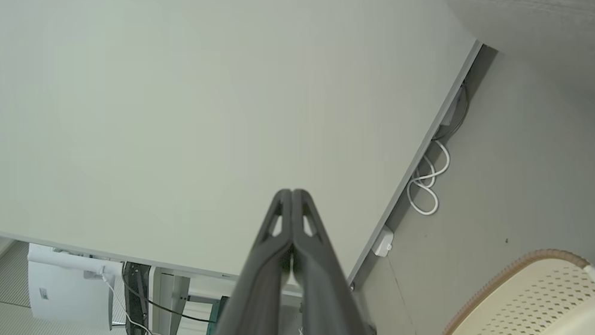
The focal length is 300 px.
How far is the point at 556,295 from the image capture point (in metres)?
0.386

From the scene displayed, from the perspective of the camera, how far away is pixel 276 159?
781mm

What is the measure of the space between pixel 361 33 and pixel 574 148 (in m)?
0.451

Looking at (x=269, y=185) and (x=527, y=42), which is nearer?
(x=527, y=42)

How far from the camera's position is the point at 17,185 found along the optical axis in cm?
76.6

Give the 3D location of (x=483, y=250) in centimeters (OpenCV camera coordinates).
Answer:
(39.2, 17.4, 60.3)

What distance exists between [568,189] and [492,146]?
19.9cm

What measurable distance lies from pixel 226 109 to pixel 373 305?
30.75 inches

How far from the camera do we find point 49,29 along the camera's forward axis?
59.7cm

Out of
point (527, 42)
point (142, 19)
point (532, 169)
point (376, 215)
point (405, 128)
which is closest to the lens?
point (527, 42)

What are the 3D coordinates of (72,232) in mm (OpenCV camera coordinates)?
(-687, 196, 855)

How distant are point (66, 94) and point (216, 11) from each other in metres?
0.400

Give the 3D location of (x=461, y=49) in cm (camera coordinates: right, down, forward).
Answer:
(37.4, -27.0, 67.7)

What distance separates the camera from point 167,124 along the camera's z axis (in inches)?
28.18

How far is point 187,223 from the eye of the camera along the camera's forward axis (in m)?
0.864

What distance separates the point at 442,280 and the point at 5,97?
1124mm

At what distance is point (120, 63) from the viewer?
0.641 metres

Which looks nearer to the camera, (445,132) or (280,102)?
(280,102)

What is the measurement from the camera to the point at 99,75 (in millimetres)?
649

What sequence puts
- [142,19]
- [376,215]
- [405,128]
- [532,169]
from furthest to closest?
[376,215] → [405,128] → [142,19] → [532,169]

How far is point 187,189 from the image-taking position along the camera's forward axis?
80.7 cm

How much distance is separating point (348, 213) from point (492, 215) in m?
0.377
